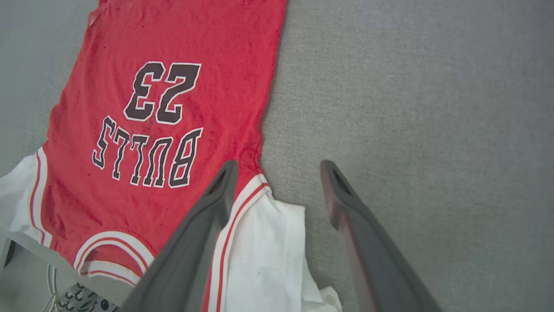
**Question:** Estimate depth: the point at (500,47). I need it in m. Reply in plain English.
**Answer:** From the viewpoint of this photo, the point at (500,47) is 0.191 m away.

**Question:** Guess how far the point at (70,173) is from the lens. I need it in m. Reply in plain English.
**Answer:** The camera sees the point at (70,173) at a depth of 0.283 m.

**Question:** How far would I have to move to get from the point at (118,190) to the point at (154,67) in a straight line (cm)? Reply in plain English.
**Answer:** The Euclidean distance from the point at (118,190) to the point at (154,67) measures 16.4 cm.

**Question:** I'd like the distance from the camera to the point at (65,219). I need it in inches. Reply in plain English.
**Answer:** In this image, the depth of the point at (65,219) is roughly 11.0 in.

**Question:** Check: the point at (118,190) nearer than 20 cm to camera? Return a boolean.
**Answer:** false

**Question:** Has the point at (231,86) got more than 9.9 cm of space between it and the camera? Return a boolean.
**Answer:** true

